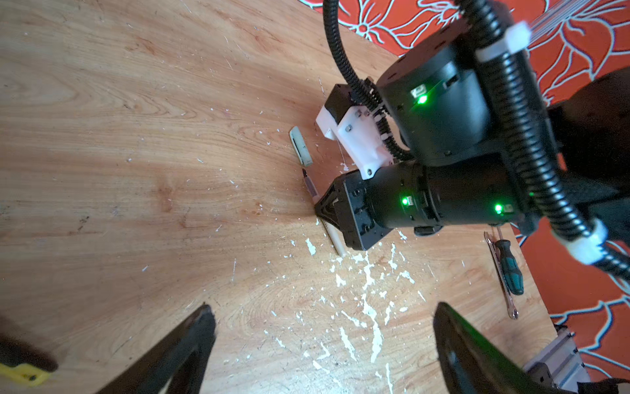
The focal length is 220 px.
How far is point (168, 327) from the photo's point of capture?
0.189 metres

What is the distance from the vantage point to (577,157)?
123mm

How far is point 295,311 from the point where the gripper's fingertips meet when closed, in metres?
0.171

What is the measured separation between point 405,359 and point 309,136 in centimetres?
32.0

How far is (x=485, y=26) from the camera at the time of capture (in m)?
0.096

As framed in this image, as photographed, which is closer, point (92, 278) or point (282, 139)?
point (92, 278)

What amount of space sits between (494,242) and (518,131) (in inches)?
20.94

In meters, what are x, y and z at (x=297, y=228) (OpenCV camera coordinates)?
(-0.029, 0.046, 0.282)

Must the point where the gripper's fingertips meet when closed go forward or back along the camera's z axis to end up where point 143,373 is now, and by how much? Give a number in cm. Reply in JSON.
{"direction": "back", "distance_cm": 3.1}

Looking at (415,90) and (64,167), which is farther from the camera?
(64,167)

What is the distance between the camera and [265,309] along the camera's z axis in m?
0.231

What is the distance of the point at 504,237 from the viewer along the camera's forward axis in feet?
1.817

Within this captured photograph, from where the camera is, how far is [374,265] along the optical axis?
0.322 metres

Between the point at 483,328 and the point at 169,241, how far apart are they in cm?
50.8

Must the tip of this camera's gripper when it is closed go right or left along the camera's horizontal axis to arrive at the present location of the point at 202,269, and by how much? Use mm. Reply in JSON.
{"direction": "left", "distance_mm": 114}

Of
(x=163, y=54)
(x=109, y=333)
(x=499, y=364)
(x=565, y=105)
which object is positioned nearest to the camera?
(x=499, y=364)

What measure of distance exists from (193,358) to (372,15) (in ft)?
2.249

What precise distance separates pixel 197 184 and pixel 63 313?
13.2 centimetres

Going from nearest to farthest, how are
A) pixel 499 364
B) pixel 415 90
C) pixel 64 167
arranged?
pixel 499 364, pixel 415 90, pixel 64 167

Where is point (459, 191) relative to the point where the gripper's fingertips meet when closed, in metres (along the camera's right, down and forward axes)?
(0.095, -0.050, 0.056)

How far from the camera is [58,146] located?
0.194 m

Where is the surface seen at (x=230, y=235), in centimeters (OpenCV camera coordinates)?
(-9.7, 4.7, 23.9)

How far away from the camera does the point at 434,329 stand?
8.2 centimetres

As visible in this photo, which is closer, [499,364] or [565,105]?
[499,364]

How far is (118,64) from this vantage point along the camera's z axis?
0.244m

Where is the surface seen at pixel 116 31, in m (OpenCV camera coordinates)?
(-0.236, -0.171, 0.255)

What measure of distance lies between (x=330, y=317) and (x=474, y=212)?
194 millimetres
